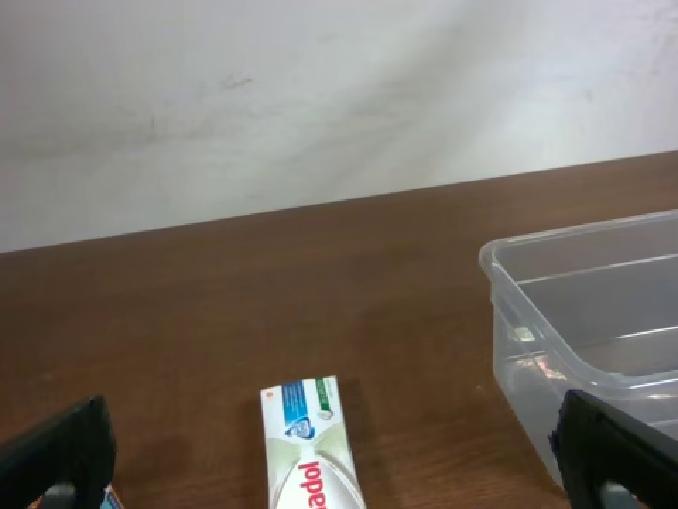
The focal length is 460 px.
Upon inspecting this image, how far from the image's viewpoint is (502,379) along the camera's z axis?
31.2cm

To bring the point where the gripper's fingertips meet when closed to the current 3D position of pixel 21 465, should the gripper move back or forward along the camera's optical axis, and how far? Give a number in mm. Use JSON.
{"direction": "back", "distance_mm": 27}

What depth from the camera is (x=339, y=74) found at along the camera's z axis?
0.544 m

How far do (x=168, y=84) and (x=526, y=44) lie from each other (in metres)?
0.429

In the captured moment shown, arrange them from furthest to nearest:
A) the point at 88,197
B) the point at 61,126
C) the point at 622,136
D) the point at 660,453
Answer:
the point at 622,136 → the point at 88,197 → the point at 61,126 → the point at 660,453

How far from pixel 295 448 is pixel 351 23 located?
0.457 meters

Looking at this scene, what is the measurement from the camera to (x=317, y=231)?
21.71 inches

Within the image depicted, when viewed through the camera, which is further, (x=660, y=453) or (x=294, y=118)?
(x=294, y=118)

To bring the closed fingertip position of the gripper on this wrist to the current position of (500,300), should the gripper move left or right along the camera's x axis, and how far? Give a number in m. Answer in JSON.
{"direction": "right", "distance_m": 0.095}

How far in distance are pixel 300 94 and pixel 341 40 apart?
7.7cm

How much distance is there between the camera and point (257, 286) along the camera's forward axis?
0.462 m

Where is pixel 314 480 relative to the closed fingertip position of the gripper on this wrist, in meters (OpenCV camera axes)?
(-0.012, 0.084, 0.143)

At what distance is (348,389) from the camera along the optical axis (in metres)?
0.331

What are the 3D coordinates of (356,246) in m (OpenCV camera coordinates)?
(0.019, -0.009, 0.510)

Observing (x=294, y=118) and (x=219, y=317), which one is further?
(x=294, y=118)

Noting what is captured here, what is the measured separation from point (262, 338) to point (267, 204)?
26.2cm

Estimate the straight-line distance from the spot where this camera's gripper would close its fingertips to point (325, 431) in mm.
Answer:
185

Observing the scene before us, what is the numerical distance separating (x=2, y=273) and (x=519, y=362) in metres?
0.578

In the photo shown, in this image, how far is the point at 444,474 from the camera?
0.265 meters

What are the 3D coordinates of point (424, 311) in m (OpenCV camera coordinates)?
(0.074, 0.050, 0.397)

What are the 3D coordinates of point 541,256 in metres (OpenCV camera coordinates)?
(0.131, 0.001, 0.295)

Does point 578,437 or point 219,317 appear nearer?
point 578,437

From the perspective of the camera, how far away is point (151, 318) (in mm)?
432

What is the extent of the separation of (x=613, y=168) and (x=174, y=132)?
578 mm

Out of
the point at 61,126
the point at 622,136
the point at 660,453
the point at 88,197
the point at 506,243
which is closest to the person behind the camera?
the point at 660,453

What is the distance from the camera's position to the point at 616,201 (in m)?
0.538

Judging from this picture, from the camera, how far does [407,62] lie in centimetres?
54.8
